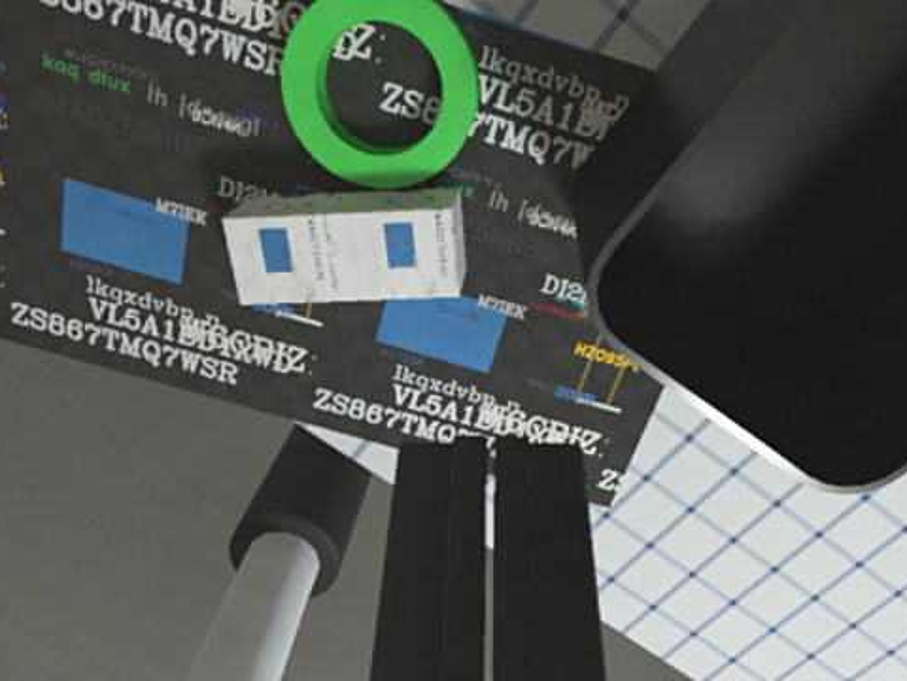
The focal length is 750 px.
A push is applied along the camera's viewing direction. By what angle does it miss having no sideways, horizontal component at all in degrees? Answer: 26°
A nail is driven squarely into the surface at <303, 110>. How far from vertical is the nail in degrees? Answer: 0°
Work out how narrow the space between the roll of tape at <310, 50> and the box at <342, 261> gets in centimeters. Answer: 0.7 cm
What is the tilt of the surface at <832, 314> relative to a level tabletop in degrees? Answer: 90°
